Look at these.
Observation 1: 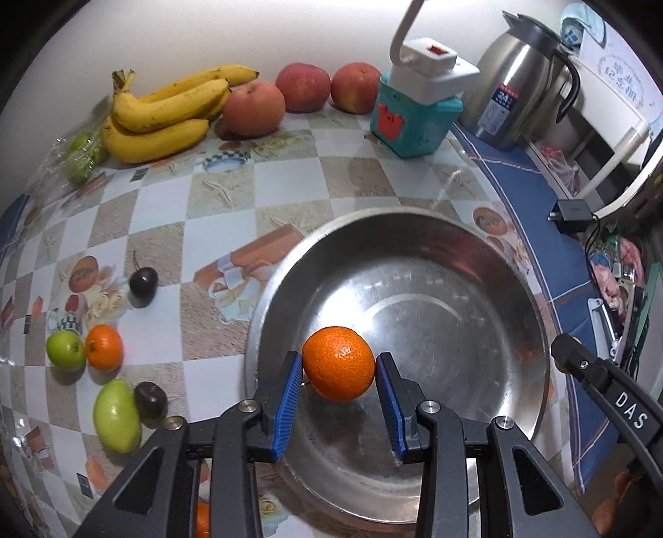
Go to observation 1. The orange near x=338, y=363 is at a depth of 11.3cm.
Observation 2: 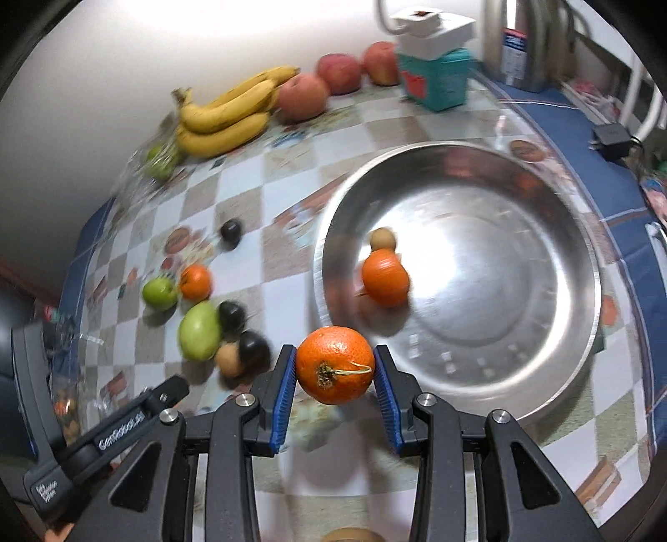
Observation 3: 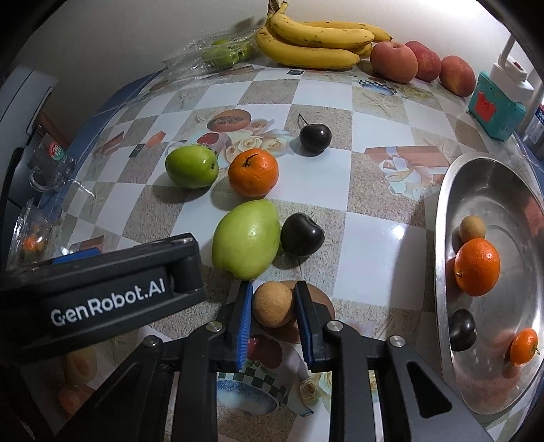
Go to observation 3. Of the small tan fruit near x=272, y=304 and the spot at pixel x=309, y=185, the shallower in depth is the small tan fruit near x=272, y=304.
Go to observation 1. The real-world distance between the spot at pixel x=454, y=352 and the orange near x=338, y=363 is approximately 11.9cm.
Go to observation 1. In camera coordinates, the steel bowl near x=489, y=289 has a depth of 19.8cm.
